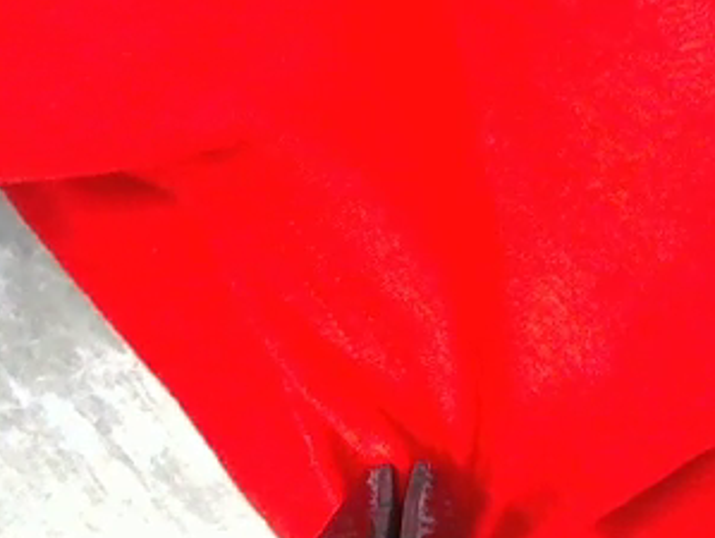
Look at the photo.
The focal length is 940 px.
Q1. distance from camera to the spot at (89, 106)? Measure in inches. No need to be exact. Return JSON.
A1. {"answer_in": 7}

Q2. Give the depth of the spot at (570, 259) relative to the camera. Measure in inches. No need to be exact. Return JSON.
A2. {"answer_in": 6}

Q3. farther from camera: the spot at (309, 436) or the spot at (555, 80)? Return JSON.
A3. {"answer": "spot at (309, 436)"}

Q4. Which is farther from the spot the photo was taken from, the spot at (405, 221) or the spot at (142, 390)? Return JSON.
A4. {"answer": "spot at (142, 390)"}

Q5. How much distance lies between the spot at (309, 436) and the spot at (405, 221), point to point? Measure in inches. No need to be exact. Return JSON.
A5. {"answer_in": 2}

